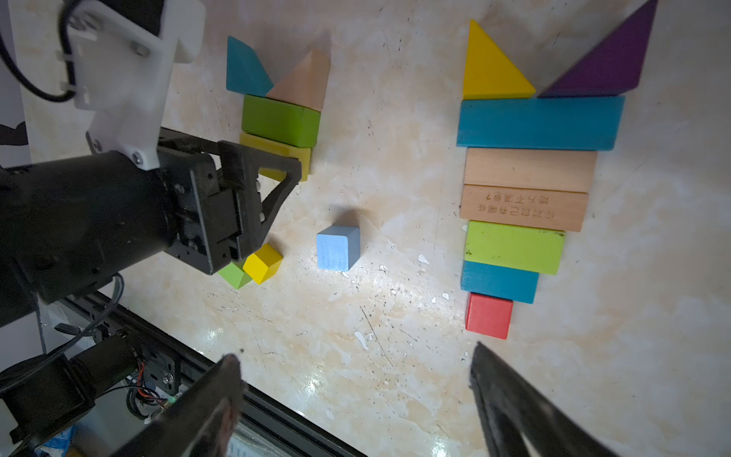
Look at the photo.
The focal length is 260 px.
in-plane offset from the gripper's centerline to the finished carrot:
Right 115 millimeters, up 29 millimeters.
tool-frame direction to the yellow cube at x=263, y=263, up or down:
Down.
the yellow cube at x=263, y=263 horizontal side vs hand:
Left.
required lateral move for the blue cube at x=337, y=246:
Left.
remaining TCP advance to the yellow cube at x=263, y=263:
150 millimeters.
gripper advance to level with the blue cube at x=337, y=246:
125 millimeters.
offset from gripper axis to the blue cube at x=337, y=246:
Left 19 millimeters, down 28 millimeters.
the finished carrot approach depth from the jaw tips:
107 millimeters.
